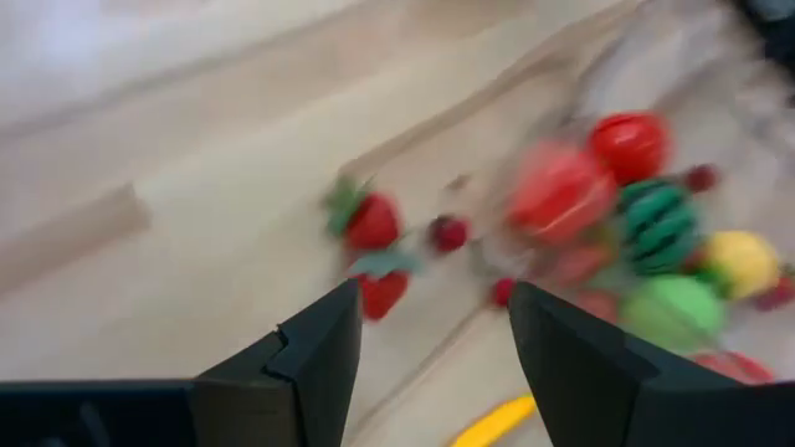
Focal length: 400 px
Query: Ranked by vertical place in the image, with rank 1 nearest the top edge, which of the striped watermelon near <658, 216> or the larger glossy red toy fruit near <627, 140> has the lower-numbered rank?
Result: the larger glossy red toy fruit
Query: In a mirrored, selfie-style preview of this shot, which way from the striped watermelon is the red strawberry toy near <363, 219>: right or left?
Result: right
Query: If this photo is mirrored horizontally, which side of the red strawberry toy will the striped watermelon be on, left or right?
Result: left
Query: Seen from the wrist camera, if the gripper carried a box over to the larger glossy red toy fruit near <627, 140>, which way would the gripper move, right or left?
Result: right
